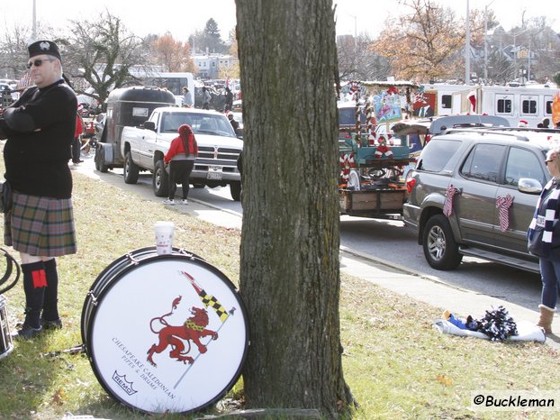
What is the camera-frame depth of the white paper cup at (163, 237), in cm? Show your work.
Opposite edges: (164, 221), (163, 254)
Physical size parallel to the image plane ≈ 17.9 cm
Size in pixels = √((164 − 163)² + (254 − 221)²) = 33 px
Focal length ≈ 820 px
Depth = focal length × physical size ÷ size in pixels = 820 × 17.9 ÷ 33 = 444.8 cm
